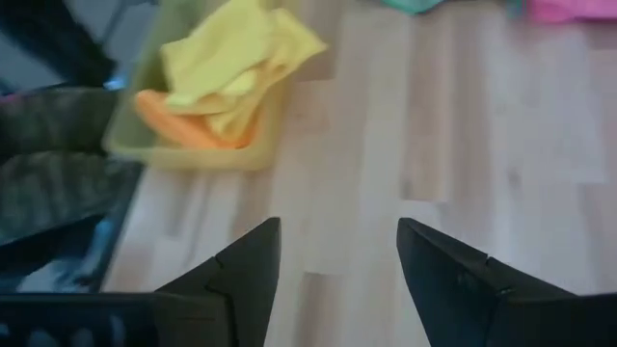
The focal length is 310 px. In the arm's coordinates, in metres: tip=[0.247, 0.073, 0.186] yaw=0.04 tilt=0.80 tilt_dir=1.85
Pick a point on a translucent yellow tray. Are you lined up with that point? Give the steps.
Translucent yellow tray: pixel (183, 152)
Spot straight below the gripper: (373, 281)
Offset right in the picture ~ -0.183 m
Offset up in the picture ~ 0.125 m
Picture right, in the arm's axes = (cos(yaw), sin(yaw)) = (cos(0.04), sin(0.04)) = (0.999, 0.040)
Picture up, in the arm's axes = (-sin(yaw), cos(yaw)) = (-0.040, 0.999)
Move = offset right * picture right + offset up * picture up = -0.183 * (0.999, 0.040) + 0.125 * (-0.040, 0.999) = (-0.188, 0.118) m
Target = tip + move = (0.247, 0.073) + (-0.188, 0.118) = (0.059, 0.191) m
Distance to move = sqrt((-0.188)**2 + 0.118**2) = 0.222 m
Lined up (within 0.02 m)? 0.222 >= 0.02, so no
